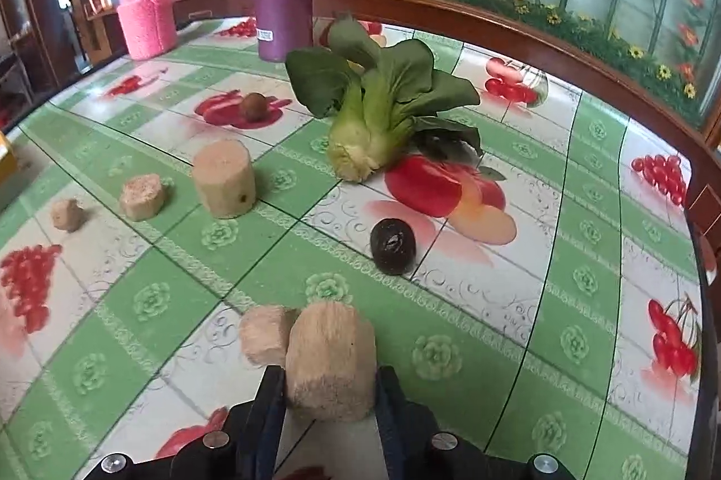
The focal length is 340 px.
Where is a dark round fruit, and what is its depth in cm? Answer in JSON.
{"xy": [392, 245], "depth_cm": 15.3}
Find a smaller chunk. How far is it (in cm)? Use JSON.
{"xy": [265, 334], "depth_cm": 12.6}
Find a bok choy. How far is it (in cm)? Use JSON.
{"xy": [374, 105], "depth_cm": 18.2}
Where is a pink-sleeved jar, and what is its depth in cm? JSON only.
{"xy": [145, 24], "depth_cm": 31.7}
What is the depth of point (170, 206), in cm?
19.0
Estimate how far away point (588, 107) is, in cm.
23.2
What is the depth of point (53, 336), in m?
0.14
